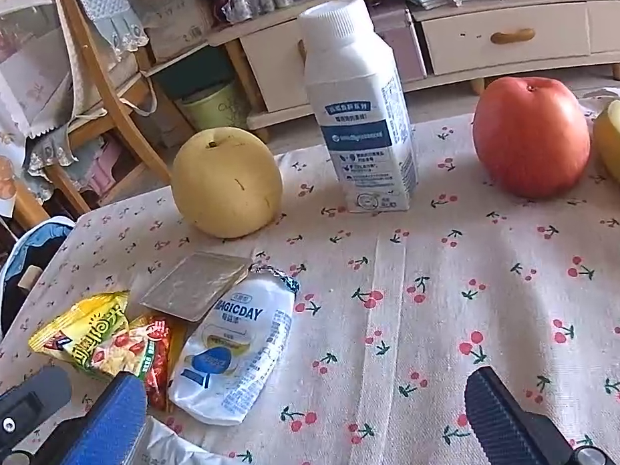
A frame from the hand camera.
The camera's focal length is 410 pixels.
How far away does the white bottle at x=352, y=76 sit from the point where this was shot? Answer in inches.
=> 8.1 in
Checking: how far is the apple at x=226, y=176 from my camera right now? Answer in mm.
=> 266 mm
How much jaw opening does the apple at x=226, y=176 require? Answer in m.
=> 0.077 m
